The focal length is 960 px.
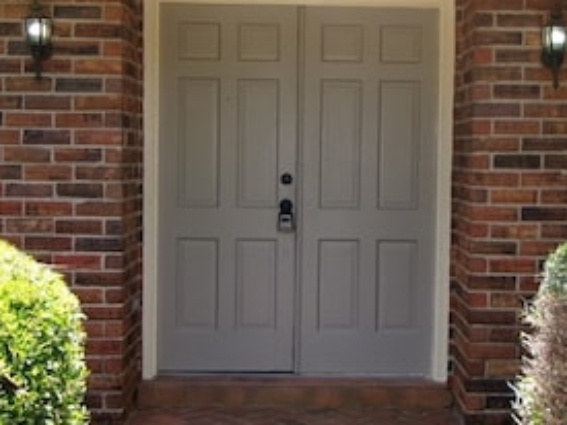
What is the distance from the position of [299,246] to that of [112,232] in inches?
44.5

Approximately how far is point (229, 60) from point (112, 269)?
137 centimetres

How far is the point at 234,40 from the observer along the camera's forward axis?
5.44 m

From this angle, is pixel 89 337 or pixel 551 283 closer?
pixel 551 283

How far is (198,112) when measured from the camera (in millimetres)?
5485

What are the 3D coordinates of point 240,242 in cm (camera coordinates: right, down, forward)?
(-25, 17, 555)

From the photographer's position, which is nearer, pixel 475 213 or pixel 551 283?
pixel 551 283

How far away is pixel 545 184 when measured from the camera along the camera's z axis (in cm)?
485

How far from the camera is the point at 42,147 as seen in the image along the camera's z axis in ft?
16.2

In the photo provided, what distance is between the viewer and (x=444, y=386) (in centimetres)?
536

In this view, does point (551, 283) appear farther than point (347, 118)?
No

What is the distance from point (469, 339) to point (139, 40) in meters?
2.39

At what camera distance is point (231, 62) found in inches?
215

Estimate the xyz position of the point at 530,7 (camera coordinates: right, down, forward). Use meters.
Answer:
(1.25, -1.04, 4.78)

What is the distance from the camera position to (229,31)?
214 inches

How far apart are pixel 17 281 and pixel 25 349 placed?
22cm

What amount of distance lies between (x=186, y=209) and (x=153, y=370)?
36.5 inches

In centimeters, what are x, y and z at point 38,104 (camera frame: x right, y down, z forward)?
(-123, -55, 492)

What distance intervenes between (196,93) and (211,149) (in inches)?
12.8

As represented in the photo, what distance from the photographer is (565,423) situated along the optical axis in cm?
259

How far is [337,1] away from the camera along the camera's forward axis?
538cm
